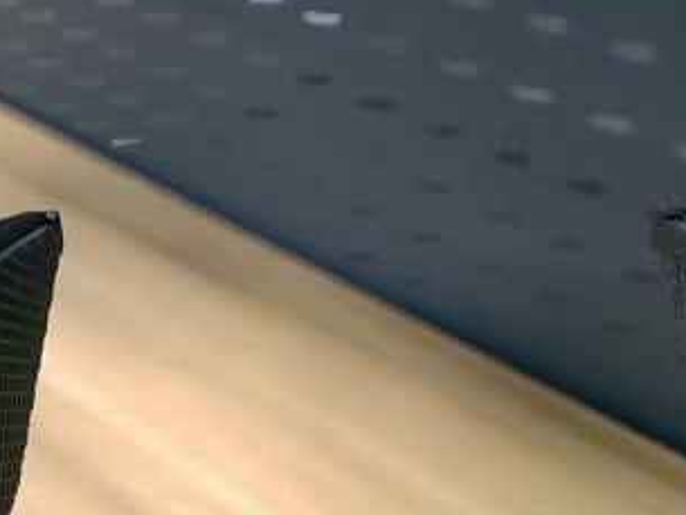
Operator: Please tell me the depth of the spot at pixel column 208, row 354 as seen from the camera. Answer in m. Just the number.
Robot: 0.321
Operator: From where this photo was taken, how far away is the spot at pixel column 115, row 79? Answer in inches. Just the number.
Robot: 13.9
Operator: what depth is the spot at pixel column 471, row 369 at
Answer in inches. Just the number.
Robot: 12.8
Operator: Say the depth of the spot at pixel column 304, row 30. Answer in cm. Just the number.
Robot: 28.4
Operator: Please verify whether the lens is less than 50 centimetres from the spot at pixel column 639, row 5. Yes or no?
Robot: yes
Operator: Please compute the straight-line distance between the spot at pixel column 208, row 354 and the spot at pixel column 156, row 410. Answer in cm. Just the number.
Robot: 2.8
